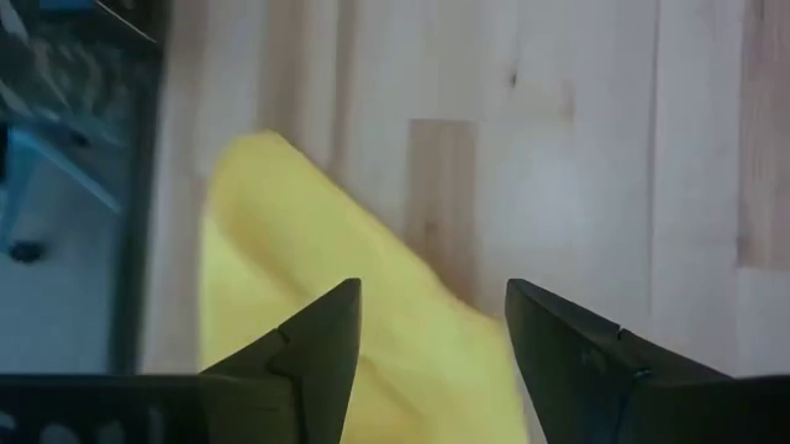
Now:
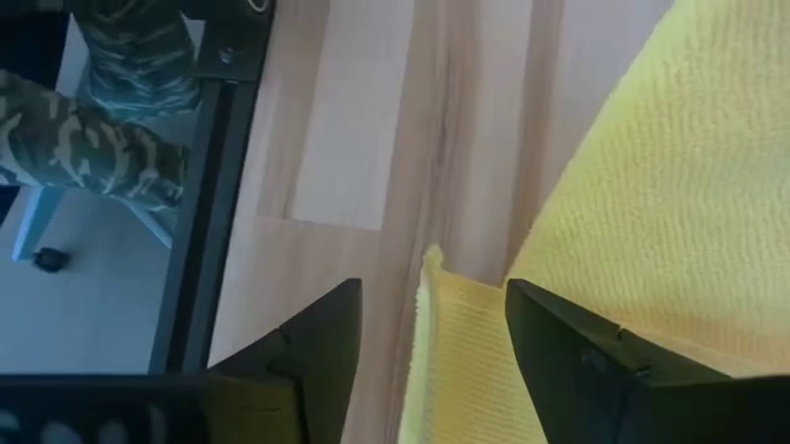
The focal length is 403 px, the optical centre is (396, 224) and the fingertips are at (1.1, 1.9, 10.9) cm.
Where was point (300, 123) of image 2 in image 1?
[192, 110]
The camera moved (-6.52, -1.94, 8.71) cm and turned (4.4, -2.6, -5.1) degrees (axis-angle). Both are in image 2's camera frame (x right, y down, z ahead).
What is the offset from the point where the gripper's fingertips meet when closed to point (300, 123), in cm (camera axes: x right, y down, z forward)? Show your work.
Match in image 1: (192, 110)
Lens distortion: small
With the camera's turn undone = (192, 110) rotated by (-4.4, 2.6, 5.1) degrees = (227, 129)
Shift in x = 227 - 300 = -73 px
Pixels from centre = 227 - 396 = -169 px
Depth = (focal length * move right - pixels from centre * move ahead) / shift = (403 * (-6.52) - (-169) * 8.71) / (-73) = (-2627.56 - (-1471.99)) / (-73) = -1155.57 / (-73) = 15.8 cm
Right of the camera = (x - centre x) * depth / focal length = (300 - 396) * 15.8 / 403 = -3.8 cm
Down from the camera = (y - centre y) * depth / focal length = (123 - 224) * 15.8 / 403 = -4.0 cm
From the fingertips = (right, down, depth) - fingertips = (-3.8, -4.0, 15.8) - (1.1, 1.9, 10.9) = (-4.9, -5.9, 4.9) cm
Would closing now pinch that exact spot? no
